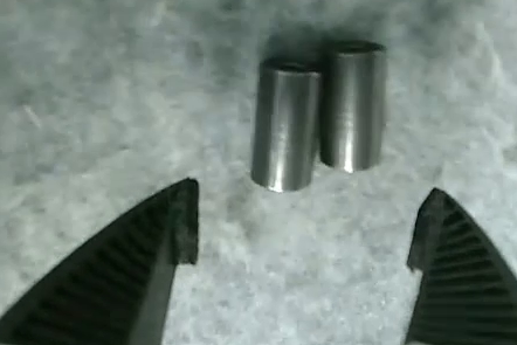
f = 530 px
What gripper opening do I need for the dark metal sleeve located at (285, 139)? 17 millimeters
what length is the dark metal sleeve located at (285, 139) 36 millimeters
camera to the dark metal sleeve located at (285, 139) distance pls 143 millimeters
